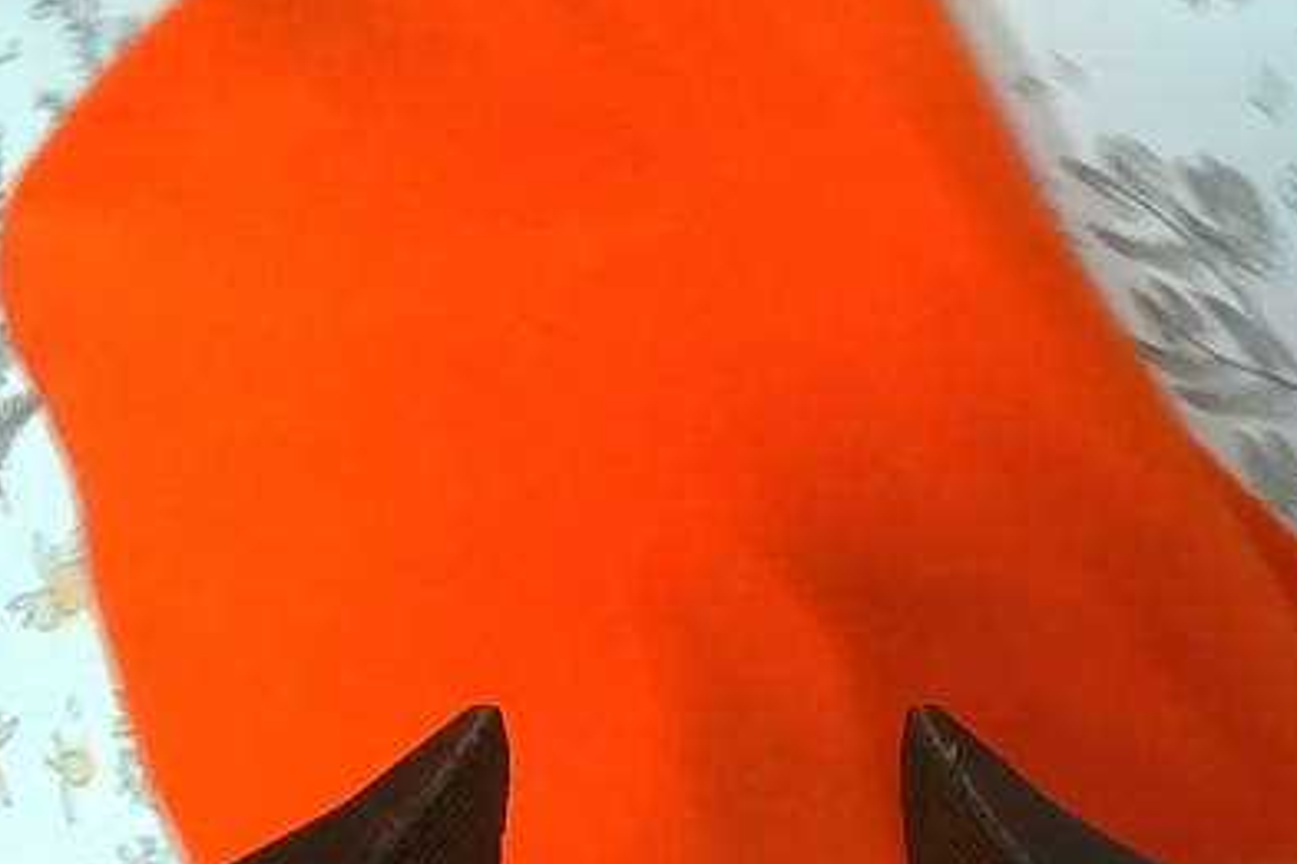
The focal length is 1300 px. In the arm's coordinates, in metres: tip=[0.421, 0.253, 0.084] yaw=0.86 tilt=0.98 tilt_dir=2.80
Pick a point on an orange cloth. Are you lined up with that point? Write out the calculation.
Orange cloth: pixel (554, 306)
Spot straight below the gripper: (867, 700)
Error right in the image ≈ -0.053 m
Error up in the image ≈ 0.063 m
Image right, in the arm's axes = (cos(yaw), sin(yaw)) = (cos(0.86), sin(0.86)) = (0.652, 0.758)
Image up, in the arm's axes = (-sin(yaw), cos(yaw)) = (-0.758, 0.652)
Move = error right × image right + error up × image up = -0.053 × (0.652, 0.758) + 0.063 × (-0.758, 0.652) = (-0.082, 0.001) m
New position = tip + move = (0.421, 0.253) + (-0.082, 0.001) = (0.339, 0.254) m
Distance to move = √((-0.082)² + 0.001²) = 0.082 m
Lined up (within 0.02 m)? 0.082 ≥ 0.02, so no
